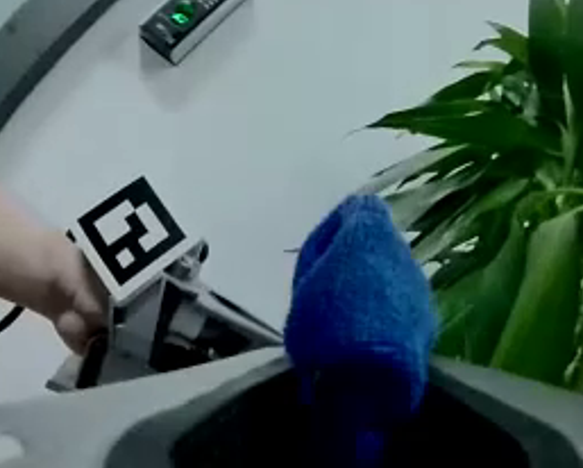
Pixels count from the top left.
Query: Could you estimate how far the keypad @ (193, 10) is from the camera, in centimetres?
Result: 47.4
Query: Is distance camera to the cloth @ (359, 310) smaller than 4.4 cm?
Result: Nope
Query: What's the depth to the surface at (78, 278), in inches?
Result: 8.4
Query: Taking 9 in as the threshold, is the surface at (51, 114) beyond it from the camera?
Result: Yep
